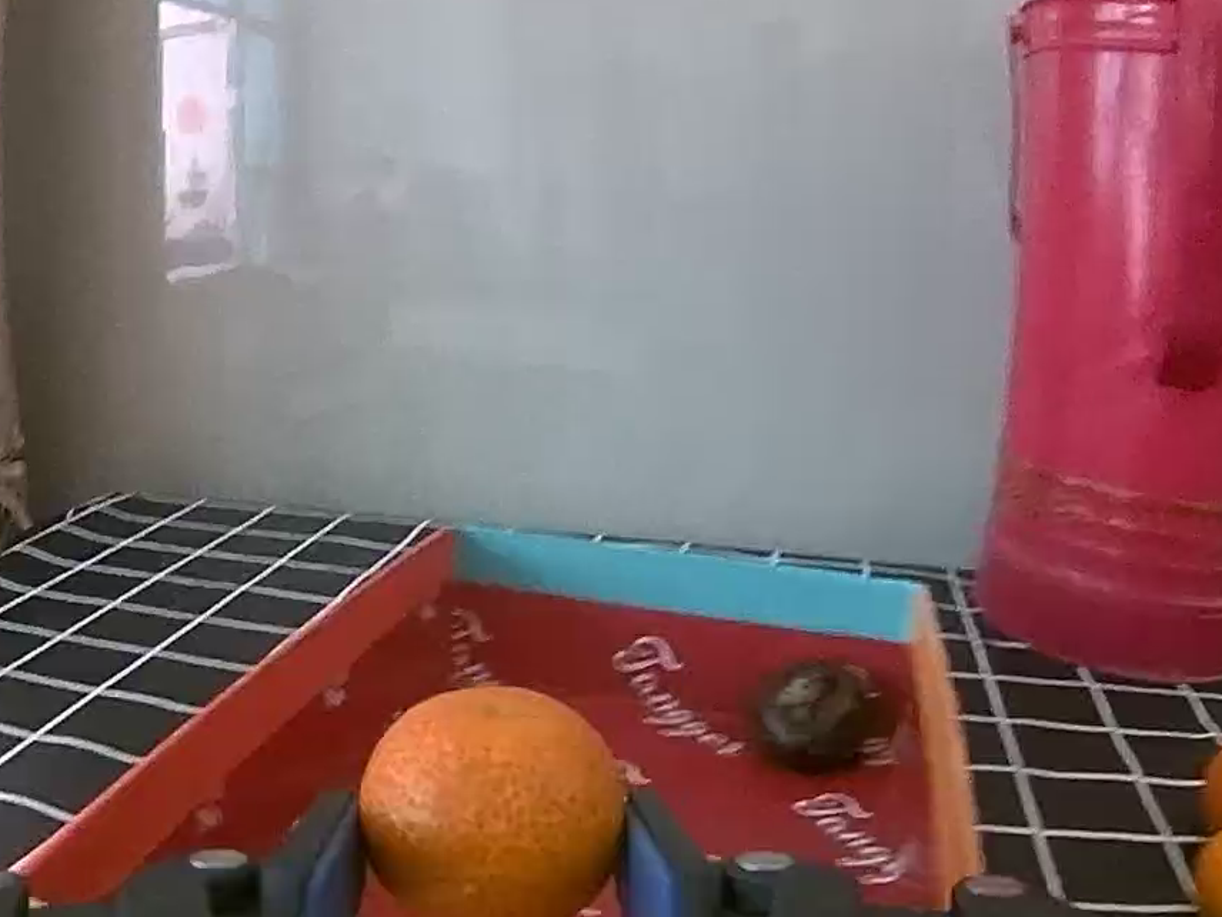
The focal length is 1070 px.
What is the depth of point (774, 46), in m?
0.500
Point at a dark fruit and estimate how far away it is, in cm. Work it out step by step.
Position in the image: (818, 713)
Opposite edges: (824, 660), (824, 769)
Apparent size = 769 - 660 = 109 px
True size ≈ 3.4 cm
Depth = focal length · true size / apparent size = 1070 · 3.4 / 109 = 33.4 cm
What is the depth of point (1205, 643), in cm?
38.3
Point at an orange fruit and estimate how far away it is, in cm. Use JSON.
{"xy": [493, 796], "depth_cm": 12.2}
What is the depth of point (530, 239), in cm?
56.2
